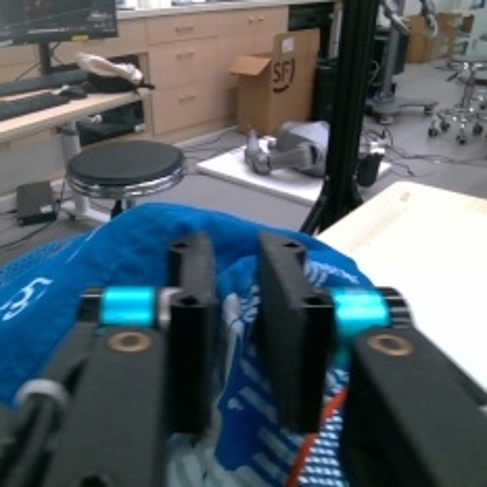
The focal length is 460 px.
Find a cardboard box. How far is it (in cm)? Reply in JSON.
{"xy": [274, 74], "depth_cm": 289.0}
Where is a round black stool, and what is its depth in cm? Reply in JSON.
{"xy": [122, 172], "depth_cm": 113.0}
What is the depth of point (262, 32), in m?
3.243
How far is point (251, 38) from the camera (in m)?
3.195
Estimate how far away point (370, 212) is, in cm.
75.5
